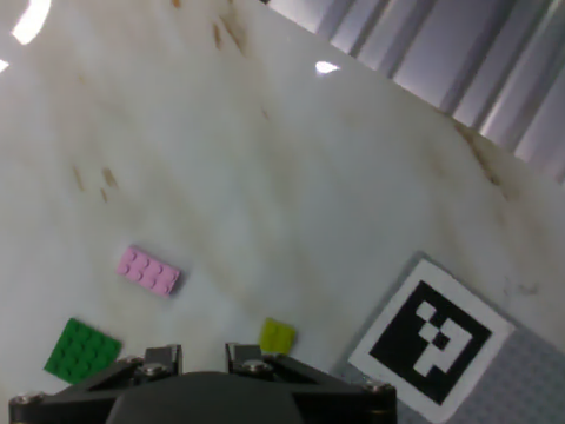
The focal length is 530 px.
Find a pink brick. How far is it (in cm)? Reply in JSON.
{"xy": [153, 275], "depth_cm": 29.0}
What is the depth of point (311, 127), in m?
0.298
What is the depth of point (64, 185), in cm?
29.7
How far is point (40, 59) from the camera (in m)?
0.294
